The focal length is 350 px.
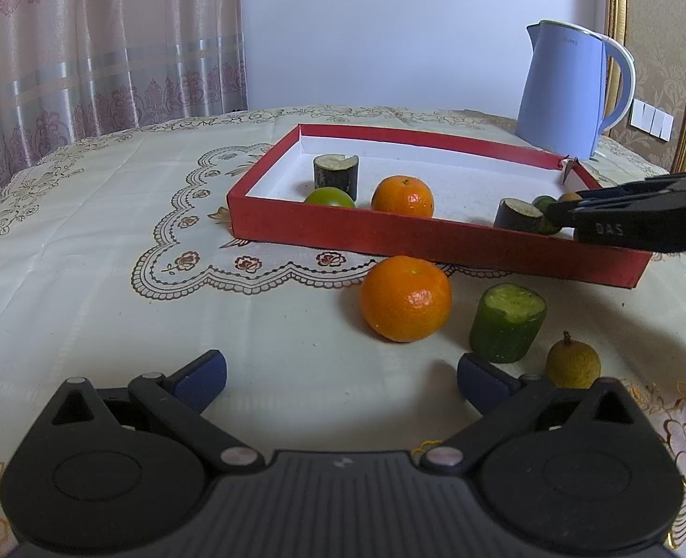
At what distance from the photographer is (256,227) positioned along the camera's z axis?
22.7cm

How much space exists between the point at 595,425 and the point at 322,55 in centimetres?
123.9

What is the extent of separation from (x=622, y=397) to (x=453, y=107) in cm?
116.2

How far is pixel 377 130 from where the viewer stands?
0.348 metres

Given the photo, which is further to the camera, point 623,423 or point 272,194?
point 272,194

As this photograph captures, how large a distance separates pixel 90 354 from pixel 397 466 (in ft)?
0.568

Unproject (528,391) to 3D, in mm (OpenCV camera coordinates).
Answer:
(51, 31, 84)

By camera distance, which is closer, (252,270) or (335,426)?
(335,426)

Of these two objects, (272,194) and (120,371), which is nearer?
(120,371)

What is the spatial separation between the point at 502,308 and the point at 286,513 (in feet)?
0.434

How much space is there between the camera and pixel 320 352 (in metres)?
0.164

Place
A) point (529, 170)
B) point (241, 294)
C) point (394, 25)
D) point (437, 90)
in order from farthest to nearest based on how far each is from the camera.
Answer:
point (437, 90) → point (394, 25) → point (529, 170) → point (241, 294)

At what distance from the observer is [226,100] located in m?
1.140

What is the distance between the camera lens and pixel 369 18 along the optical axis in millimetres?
897

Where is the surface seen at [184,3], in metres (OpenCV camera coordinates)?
(-0.506, -0.866, 0.771)

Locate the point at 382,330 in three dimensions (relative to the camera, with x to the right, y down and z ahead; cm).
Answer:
(1.8, 2.4, 16.1)

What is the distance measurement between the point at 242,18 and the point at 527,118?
41.75 inches

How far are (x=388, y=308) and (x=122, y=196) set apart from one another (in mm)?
297

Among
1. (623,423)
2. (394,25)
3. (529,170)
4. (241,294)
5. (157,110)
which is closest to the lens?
(623,423)

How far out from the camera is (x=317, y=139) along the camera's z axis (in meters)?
0.359

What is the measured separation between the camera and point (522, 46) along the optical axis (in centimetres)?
81.8

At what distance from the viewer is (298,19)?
37.16 inches

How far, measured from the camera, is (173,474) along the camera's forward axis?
51 mm
